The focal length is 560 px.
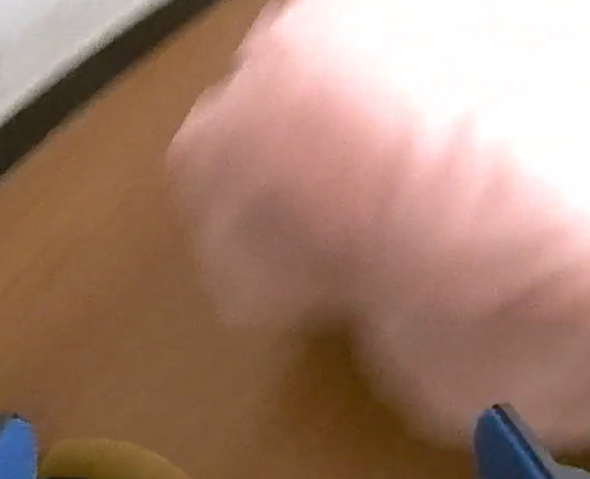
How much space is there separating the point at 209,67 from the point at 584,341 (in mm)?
893

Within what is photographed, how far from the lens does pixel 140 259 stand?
2.598ft

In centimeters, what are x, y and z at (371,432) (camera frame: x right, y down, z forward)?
(9.3, 22.7, 62.6)

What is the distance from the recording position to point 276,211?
39.1 centimetres

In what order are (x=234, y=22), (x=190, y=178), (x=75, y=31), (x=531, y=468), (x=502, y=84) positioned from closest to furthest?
(x=531, y=468) < (x=502, y=84) < (x=190, y=178) < (x=75, y=31) < (x=234, y=22)

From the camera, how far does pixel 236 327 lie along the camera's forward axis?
0.720 meters

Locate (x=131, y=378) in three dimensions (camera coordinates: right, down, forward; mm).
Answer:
(-213, 181, 687)

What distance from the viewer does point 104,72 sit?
98.9 centimetres

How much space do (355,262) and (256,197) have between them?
8.4 cm

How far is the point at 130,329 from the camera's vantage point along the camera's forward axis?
2.390ft

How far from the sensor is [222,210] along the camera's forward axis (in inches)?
16.79

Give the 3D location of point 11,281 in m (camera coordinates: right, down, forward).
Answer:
(-0.439, 0.062, 0.783)

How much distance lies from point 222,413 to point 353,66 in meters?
0.454

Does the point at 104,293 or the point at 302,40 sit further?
the point at 104,293

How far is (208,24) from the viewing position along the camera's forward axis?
1.121 meters

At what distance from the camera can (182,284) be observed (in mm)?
763

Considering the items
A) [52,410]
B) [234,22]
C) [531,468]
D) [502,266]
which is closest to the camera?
[531,468]

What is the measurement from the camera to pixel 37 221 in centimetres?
84.6

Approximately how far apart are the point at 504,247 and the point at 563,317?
0.060 metres

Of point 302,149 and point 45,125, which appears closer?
point 302,149

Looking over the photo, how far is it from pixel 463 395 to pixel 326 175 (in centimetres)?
19.4

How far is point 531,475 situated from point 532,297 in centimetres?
25.3

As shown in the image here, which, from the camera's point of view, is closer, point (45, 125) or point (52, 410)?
point (52, 410)
